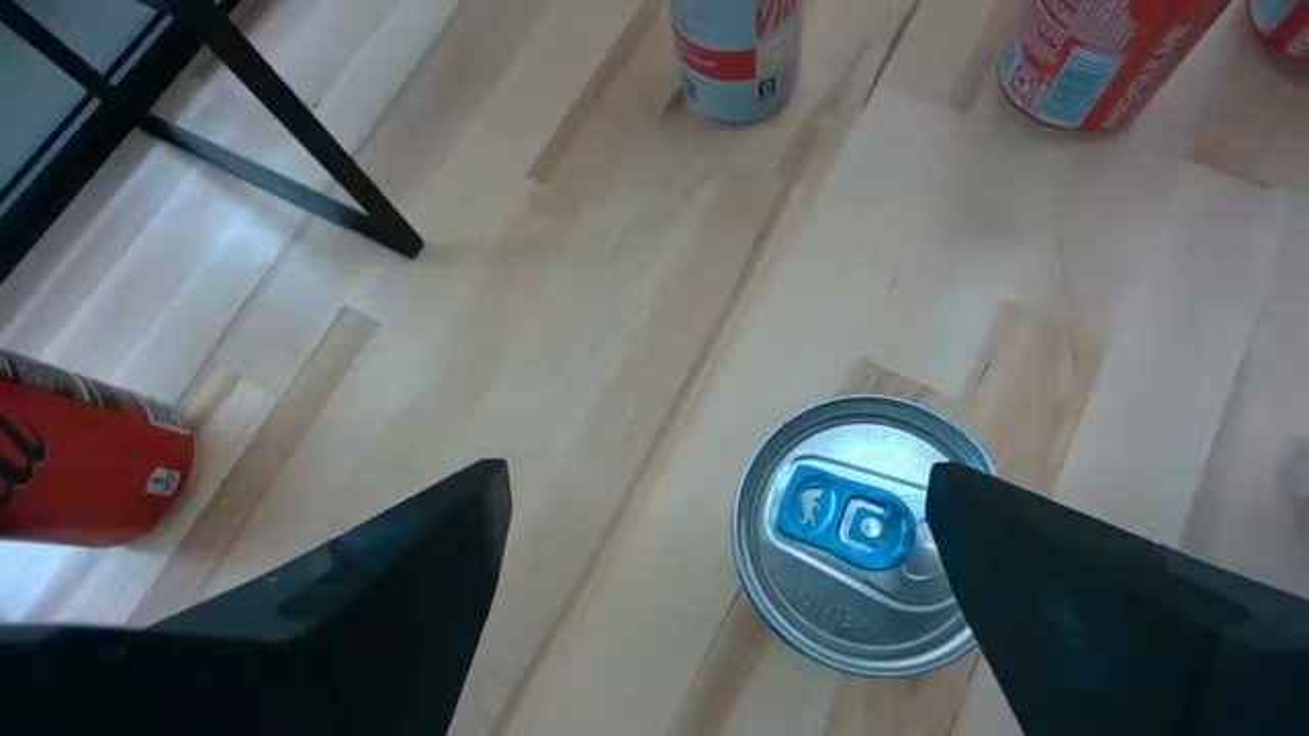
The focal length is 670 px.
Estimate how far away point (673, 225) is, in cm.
30.2
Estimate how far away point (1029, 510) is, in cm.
8.5
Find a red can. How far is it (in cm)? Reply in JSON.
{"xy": [97, 442], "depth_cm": 24.9}
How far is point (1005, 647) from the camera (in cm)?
8.7
